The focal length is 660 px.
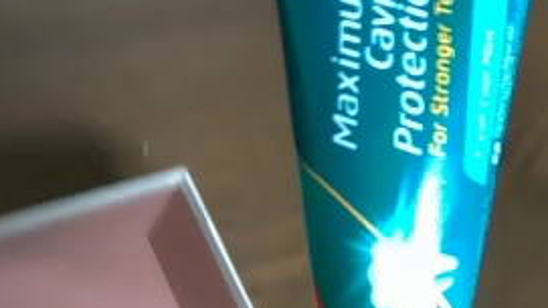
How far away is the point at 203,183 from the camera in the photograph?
42.2 centimetres

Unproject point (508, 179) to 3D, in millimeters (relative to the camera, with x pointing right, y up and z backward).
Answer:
(194, -20, -523)

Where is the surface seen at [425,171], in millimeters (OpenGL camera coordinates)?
(15, -2, -62)

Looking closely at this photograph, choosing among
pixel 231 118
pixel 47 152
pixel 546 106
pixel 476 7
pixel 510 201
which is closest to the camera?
pixel 476 7

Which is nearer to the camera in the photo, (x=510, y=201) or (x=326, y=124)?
(x=326, y=124)

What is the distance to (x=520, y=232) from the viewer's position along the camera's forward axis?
0.502 m

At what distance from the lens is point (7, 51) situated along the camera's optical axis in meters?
0.416

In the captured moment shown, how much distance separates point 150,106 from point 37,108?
0.213ft

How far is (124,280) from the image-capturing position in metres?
0.374

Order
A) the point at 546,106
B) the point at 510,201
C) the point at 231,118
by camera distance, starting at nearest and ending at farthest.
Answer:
1. the point at 231,118
2. the point at 510,201
3. the point at 546,106

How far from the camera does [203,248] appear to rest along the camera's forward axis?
31.4 cm

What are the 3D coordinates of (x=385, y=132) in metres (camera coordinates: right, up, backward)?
(0.011, 0.002, -0.061)

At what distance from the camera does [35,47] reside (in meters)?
0.424

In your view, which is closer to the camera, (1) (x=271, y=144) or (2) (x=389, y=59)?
(2) (x=389, y=59)

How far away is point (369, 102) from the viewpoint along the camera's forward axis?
0.200 feet

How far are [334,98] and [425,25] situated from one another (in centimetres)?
1.1

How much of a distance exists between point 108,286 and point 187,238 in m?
0.073

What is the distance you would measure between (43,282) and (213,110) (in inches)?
6.08

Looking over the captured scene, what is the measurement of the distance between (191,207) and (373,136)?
0.254 m

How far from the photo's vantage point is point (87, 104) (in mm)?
419

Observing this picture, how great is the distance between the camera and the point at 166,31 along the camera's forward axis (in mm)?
464

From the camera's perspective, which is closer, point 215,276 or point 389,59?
point 389,59
